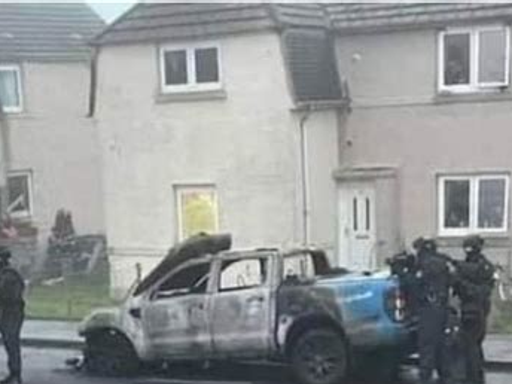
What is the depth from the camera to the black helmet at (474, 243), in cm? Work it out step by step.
Edge pixels: (462, 243), (484, 243)
Physical size parallel to the image plane ≈ 24.1 cm
Size in the image = 484 − 462 = 22 px
Focal length ≈ 1080 px
Depth = focal length × physical size ÷ size in the image = 1080 × 24.1 ÷ 22 = 1183.1 cm
